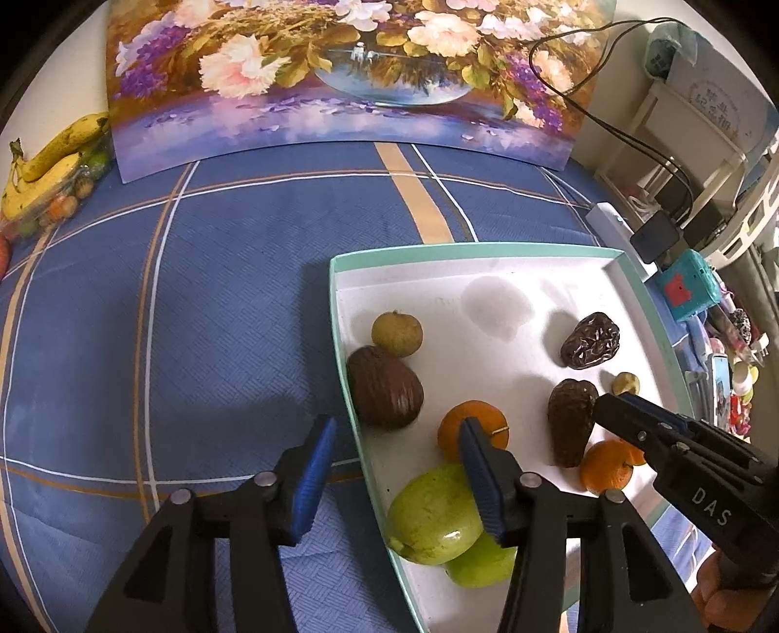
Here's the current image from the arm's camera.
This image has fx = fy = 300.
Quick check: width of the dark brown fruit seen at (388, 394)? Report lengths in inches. 1.2in.
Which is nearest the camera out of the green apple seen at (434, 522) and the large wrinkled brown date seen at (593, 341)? The green apple.
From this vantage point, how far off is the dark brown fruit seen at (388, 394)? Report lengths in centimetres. 12.8cm.
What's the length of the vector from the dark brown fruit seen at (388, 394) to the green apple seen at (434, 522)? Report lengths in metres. 0.057m.
